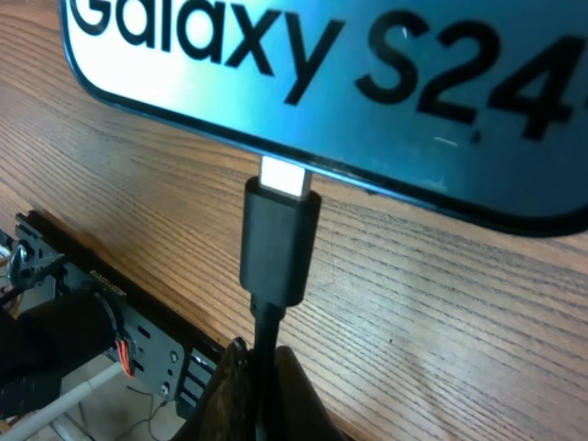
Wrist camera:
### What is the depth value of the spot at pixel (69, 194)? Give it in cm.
Approximately 38.0 cm

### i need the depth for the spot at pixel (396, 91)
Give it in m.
Approximately 0.041 m

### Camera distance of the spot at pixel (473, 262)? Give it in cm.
Approximately 22.4 cm

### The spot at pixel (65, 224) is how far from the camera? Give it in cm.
Approximately 39.6 cm

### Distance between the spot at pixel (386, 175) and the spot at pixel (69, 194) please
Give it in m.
Approximately 0.408 m

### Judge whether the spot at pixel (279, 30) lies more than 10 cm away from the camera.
No

